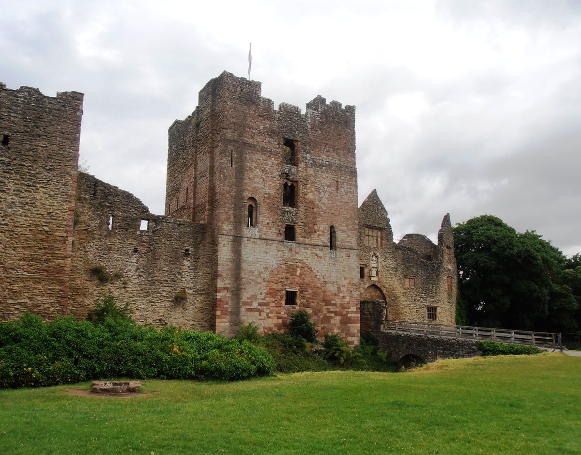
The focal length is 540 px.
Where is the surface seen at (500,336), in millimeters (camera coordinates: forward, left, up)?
(27344, -10694, -5538)

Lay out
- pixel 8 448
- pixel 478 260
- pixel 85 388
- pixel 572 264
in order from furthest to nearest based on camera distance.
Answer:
pixel 572 264 → pixel 478 260 → pixel 85 388 → pixel 8 448

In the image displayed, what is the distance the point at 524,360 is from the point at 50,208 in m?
19.0

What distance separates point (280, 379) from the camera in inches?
709

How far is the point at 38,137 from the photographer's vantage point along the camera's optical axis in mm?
19234

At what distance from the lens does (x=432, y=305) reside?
3719cm

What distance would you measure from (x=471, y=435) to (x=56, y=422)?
28.2 ft

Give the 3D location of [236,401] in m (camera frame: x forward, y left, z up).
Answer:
(13.84, 1.40, -4.48)

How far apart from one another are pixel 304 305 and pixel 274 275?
221cm

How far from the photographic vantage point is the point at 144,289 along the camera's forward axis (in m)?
22.2

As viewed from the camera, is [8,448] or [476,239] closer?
[8,448]

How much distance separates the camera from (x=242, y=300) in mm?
23797

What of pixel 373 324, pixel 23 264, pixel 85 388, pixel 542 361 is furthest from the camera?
pixel 373 324

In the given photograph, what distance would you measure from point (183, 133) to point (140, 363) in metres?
14.8

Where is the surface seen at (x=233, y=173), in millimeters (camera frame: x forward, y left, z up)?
(24734, 2616, 2471)

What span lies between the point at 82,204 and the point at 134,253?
9.34 feet

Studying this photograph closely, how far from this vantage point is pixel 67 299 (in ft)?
61.1

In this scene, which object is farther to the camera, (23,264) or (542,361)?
(542,361)

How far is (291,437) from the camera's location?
1086cm

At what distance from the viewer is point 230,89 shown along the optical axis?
83.3ft

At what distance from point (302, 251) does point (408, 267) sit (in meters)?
12.7

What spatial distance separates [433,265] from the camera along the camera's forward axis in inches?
1494

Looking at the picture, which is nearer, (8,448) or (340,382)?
(8,448)
